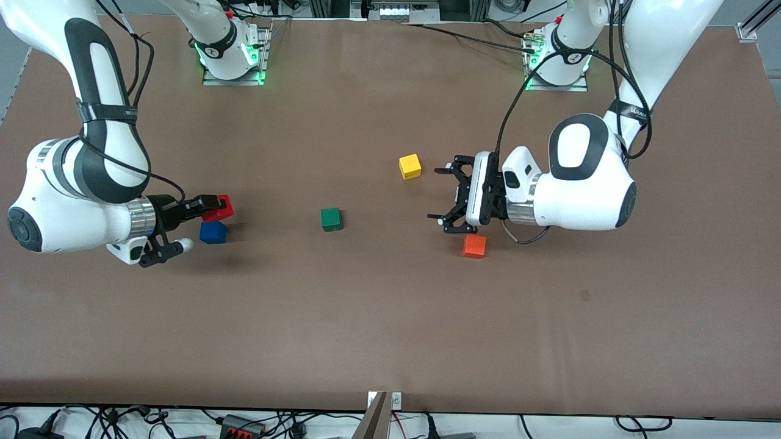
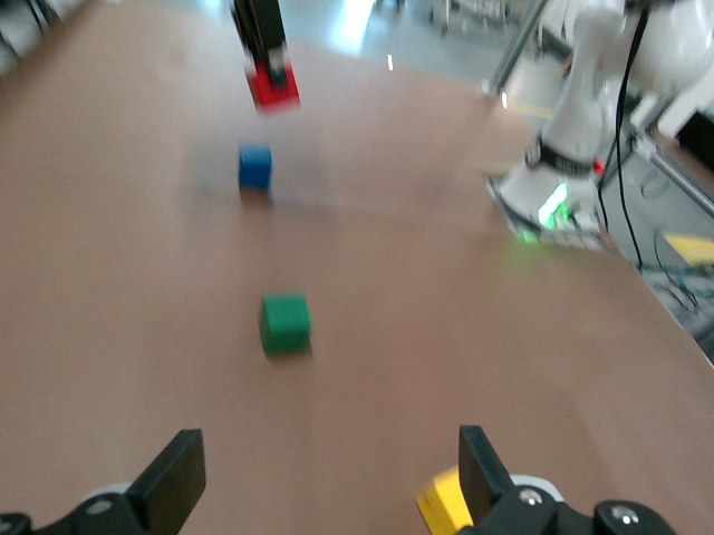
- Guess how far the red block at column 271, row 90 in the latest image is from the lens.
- The depth is 55.2 cm.
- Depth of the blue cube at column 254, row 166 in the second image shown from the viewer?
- Roughly 66.5 cm.
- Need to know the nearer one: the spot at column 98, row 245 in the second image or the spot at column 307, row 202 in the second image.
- The closer one is the spot at column 98, row 245 in the second image.
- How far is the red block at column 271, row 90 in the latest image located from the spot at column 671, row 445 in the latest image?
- I get 70.9 cm.
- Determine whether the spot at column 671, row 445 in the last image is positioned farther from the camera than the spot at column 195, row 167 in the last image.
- No.
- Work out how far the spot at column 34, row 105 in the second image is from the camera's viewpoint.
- 71.1 cm.
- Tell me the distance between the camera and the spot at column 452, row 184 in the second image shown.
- Estimated at 91.0 cm.
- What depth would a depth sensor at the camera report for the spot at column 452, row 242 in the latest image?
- Looks like 76.5 cm.
